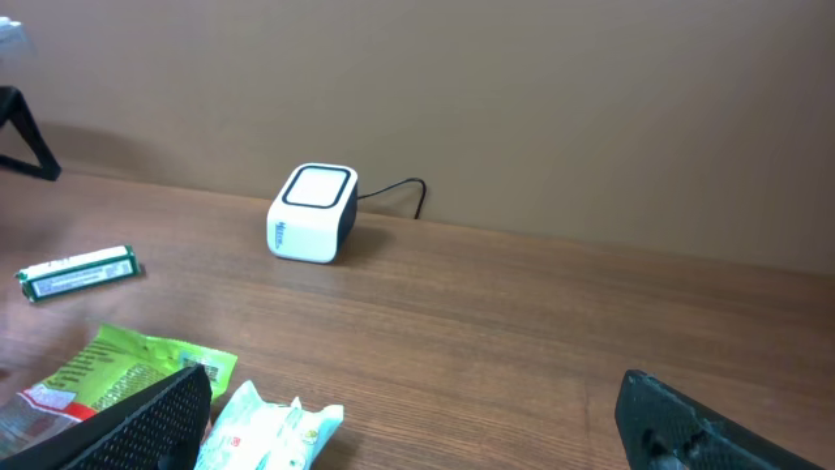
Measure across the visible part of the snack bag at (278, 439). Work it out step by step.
Real size ≈ 6.9 cm
Endpoints: (215, 423), (320, 451)
Size in the image = sqrt((320 - 215)^2 + (451 - 423)^2) = 109 px
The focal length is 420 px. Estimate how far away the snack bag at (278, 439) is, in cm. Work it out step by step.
Distance = focal length * real size / size in the image = 420 * 6.9 / 109 = 26.6 cm
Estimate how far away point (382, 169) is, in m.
0.626
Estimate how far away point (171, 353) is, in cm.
30.8
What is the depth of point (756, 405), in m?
0.340
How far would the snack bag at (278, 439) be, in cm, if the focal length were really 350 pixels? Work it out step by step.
Distance = focal length * real size / size in the image = 350 * 6.9 / 109 = 22.2 cm
